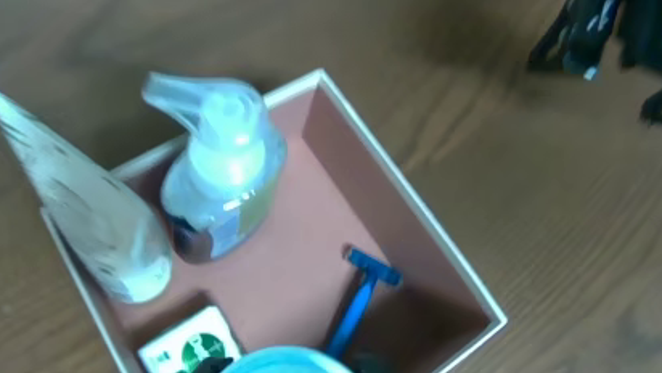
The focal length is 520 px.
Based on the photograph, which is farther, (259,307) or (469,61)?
(469,61)

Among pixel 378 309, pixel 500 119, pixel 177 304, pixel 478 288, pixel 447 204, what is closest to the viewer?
pixel 478 288

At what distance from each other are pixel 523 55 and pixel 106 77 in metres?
0.369

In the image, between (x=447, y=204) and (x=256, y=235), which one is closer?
(x=256, y=235)

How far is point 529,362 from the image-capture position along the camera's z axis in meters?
0.391

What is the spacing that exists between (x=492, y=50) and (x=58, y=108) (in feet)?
1.246

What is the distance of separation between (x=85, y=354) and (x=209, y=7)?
0.303 meters

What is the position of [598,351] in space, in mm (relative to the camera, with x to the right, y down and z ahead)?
(198, 123, 406)

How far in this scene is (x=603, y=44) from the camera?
1.012 feet

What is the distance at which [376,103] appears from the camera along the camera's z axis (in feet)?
1.478

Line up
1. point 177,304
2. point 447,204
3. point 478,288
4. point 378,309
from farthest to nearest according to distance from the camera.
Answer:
point 447,204
point 378,309
point 177,304
point 478,288

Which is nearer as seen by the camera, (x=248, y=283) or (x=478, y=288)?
(x=478, y=288)

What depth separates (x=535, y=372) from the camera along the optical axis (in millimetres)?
390

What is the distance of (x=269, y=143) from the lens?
0.945 feet

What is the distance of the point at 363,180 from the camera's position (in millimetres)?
361

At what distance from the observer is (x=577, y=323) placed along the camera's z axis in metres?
0.411

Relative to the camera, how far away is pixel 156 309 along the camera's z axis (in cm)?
34.8

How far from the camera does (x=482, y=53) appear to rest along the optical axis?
0.492 metres

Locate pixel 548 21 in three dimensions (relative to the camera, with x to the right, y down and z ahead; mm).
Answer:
(206, -157, 523)

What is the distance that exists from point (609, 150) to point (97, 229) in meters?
0.433

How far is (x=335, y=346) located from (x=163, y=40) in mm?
285

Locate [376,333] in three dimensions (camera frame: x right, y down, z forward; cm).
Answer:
(3.1, 10.4, 37.3)

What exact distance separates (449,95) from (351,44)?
0.317 ft
